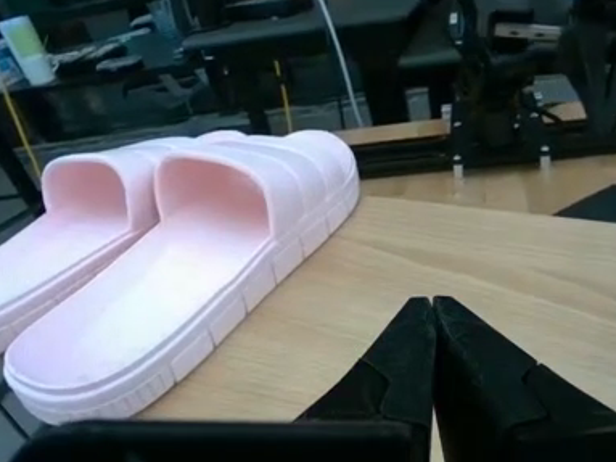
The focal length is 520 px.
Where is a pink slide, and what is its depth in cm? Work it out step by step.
Pixel: (256, 193)
Edge pixels: (30, 410), (312, 132)
Size in the image = sqrt((312 - 30)^2 + (410 - 132)^2) = 396 px
Physical size ≈ 21.7 cm
Distance from the camera = focal length * physical size / size in the image = 520 * 21.7 / 396 = 28.5 cm
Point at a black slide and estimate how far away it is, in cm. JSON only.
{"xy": [613, 206], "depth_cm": 45.5}
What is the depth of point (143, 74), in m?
1.939
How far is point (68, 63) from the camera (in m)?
2.112
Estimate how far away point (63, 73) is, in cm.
207.1
